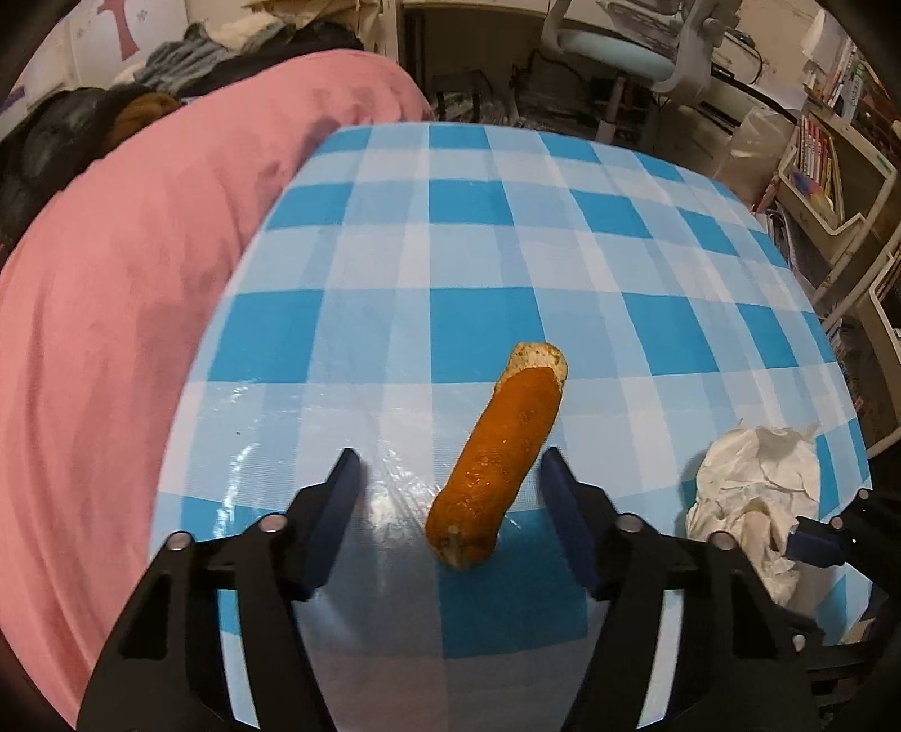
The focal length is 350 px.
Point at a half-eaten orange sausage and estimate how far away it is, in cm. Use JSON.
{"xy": [502, 462], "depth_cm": 11.1}
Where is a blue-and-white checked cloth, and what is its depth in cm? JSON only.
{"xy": [485, 248], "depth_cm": 19.6}
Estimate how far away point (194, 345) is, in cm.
15.7
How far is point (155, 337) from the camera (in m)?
0.141
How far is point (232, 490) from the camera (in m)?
0.118
